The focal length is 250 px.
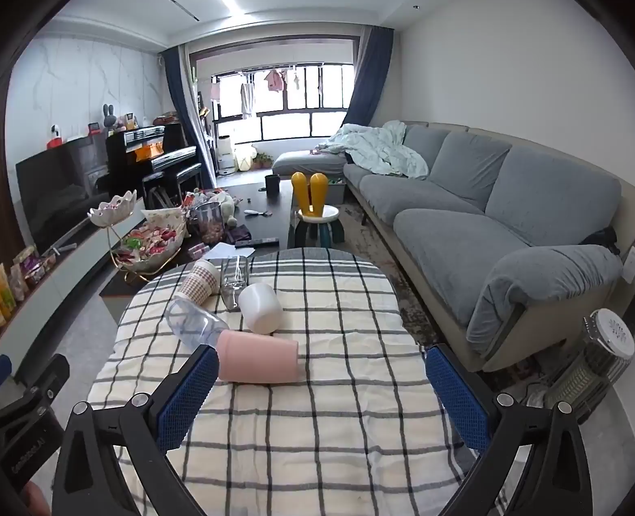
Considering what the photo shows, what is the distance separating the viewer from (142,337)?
14.88 inches

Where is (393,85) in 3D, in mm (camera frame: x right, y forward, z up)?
(1014, 2723, 2399)

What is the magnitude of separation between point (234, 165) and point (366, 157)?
3183 millimetres

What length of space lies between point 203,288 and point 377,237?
1508mm

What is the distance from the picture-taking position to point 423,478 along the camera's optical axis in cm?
18.2

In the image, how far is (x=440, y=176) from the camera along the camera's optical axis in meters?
1.634

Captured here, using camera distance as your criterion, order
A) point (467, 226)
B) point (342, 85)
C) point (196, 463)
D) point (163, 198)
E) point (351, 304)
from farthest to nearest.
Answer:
point (342, 85)
point (163, 198)
point (467, 226)
point (351, 304)
point (196, 463)

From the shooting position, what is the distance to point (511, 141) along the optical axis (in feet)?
3.591

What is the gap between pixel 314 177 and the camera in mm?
1343

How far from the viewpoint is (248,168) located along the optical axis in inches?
173.09

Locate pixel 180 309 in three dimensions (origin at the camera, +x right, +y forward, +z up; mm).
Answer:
(-226, 360, -80)

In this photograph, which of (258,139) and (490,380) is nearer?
(490,380)

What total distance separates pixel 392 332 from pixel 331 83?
4.829 m

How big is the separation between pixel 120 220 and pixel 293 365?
72.9cm

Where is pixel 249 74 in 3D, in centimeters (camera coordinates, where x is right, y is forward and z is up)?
(-117.7, 335.5, 320.8)

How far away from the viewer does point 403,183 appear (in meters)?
1.521

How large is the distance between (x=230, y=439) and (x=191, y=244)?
0.803m

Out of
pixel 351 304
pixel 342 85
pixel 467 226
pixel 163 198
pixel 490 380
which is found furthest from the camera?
pixel 342 85

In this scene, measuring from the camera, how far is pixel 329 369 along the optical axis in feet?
1.103

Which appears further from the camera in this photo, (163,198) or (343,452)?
(163,198)

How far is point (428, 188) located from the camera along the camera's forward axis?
1.496m

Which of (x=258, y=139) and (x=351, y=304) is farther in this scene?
(x=258, y=139)

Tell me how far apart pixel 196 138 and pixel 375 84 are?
2.521 meters
